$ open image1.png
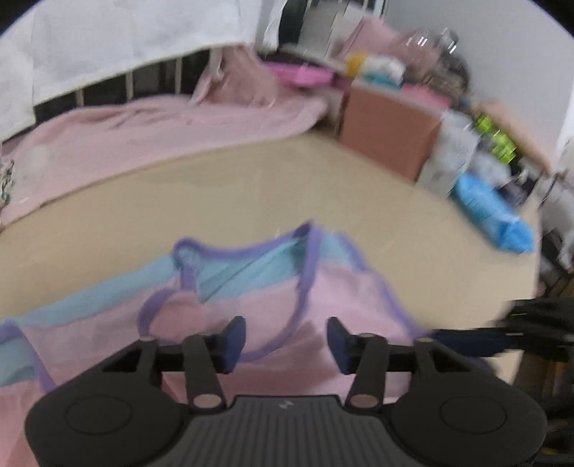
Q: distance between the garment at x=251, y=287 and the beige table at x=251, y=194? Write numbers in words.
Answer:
fifteen centimetres
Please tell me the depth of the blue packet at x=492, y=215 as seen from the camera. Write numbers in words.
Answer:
thirty-one centimetres
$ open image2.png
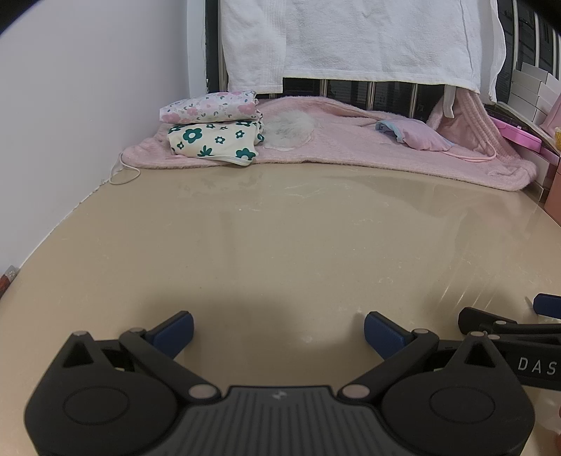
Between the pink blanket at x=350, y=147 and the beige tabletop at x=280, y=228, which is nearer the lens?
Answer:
the beige tabletop
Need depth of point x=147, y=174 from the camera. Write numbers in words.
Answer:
thirty-six centimetres
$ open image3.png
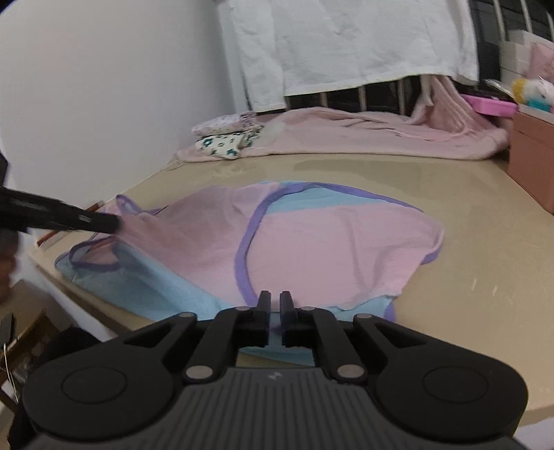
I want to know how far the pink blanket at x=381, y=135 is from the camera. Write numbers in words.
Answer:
sixty centimetres
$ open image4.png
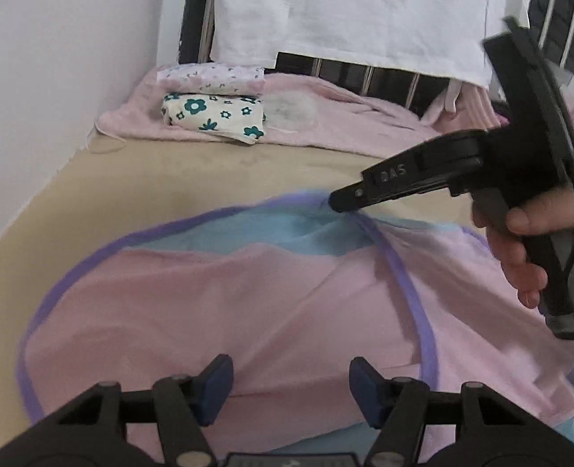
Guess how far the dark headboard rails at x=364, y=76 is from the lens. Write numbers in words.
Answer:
seventy-six centimetres
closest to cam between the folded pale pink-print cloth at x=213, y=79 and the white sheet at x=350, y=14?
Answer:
the folded pale pink-print cloth
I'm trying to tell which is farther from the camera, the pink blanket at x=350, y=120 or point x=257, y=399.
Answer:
the pink blanket at x=350, y=120
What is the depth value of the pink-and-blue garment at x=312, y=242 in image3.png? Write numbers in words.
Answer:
twenty-five centimetres
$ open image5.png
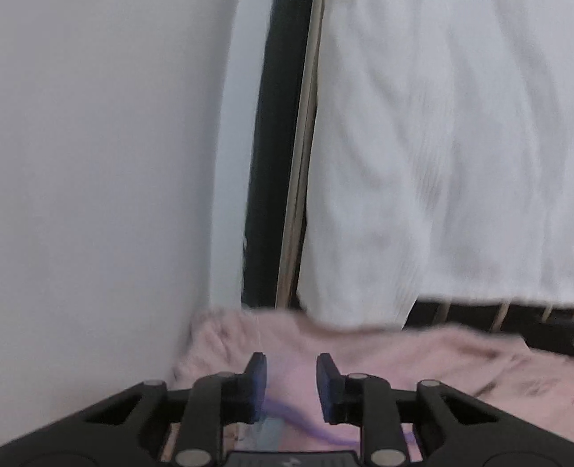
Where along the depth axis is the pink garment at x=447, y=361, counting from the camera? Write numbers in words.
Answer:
forty-one centimetres
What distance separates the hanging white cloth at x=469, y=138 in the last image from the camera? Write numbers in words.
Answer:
thirty-eight centimetres
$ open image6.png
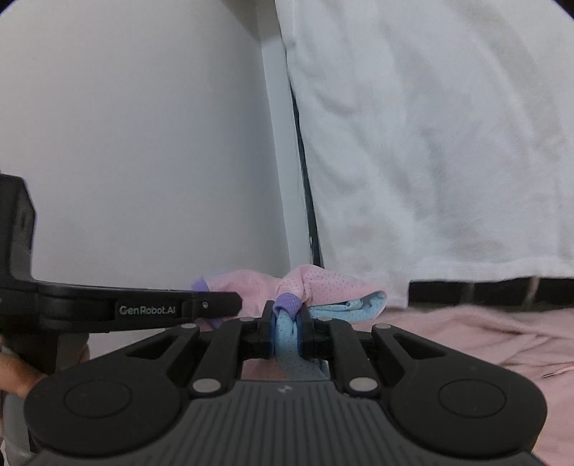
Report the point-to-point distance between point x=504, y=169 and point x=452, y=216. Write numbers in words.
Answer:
ten centimetres
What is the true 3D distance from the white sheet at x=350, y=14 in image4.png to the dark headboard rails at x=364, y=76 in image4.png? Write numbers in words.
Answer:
nineteen centimetres
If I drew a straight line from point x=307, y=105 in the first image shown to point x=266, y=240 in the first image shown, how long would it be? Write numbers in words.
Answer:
forty-two centimetres
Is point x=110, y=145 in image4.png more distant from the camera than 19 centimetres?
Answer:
yes
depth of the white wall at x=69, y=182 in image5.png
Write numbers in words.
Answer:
seventeen centimetres
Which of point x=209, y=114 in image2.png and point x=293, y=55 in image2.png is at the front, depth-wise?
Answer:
point x=209, y=114 in image2.png
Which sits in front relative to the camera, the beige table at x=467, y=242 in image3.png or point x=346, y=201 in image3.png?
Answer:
the beige table at x=467, y=242 in image3.png
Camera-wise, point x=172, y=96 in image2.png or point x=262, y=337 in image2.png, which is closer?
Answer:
point x=262, y=337 in image2.png
